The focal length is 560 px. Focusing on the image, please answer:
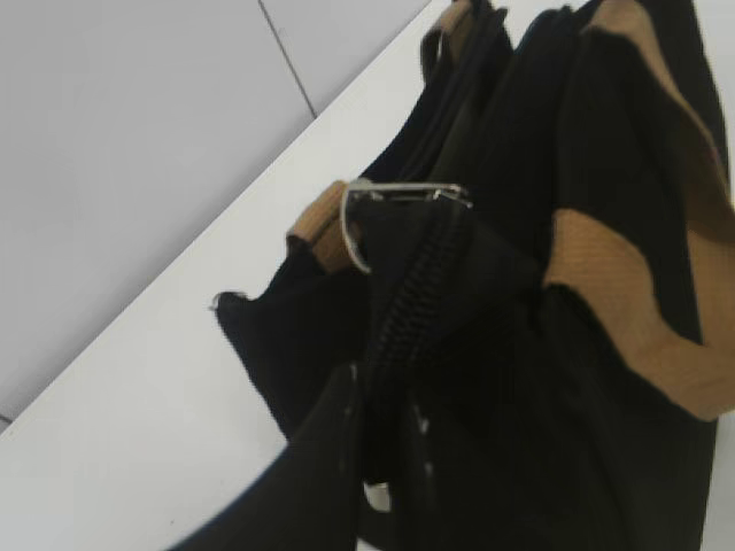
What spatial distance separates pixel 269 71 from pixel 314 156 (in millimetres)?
106

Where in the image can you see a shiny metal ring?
(391,198)

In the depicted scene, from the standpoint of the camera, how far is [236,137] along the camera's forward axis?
60.9cm

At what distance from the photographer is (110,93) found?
0.495 metres

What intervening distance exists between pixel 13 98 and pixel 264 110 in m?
0.247

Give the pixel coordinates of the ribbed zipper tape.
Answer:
(407, 303)

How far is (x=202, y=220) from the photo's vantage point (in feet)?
1.993

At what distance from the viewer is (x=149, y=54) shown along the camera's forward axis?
51.1 cm

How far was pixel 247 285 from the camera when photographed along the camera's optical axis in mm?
507

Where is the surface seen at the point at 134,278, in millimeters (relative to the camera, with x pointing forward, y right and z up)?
(571, -238, -19)

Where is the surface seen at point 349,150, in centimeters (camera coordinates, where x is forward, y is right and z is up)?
(59.4, -2.3, 11.5)

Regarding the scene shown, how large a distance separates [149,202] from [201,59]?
14.9 cm

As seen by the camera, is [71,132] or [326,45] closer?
[71,132]

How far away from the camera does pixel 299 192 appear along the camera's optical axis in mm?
574

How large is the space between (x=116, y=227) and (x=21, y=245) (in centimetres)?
8.2

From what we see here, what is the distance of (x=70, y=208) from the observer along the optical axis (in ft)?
1.645

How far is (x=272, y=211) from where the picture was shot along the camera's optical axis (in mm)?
569
